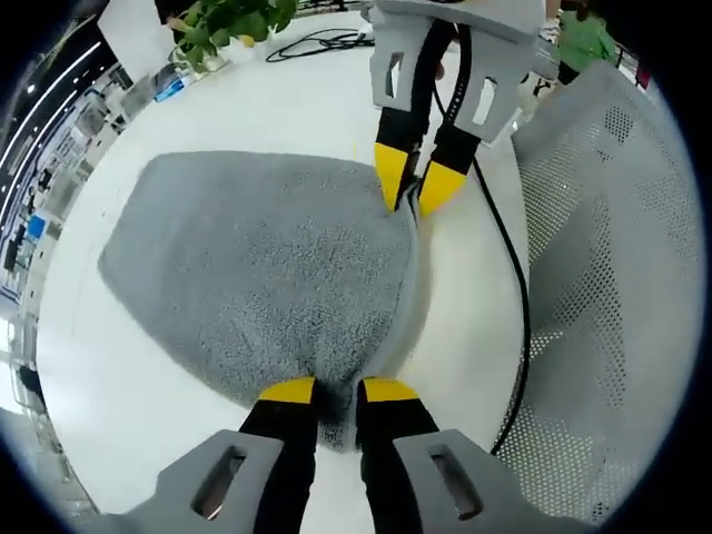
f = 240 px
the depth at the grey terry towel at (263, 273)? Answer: 13.8 cm
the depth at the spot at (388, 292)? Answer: 12.8 cm
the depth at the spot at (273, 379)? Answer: 11.5 cm
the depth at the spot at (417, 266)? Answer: 14.2 cm
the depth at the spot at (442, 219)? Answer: 15.2 cm
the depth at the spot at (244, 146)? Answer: 21.3 cm
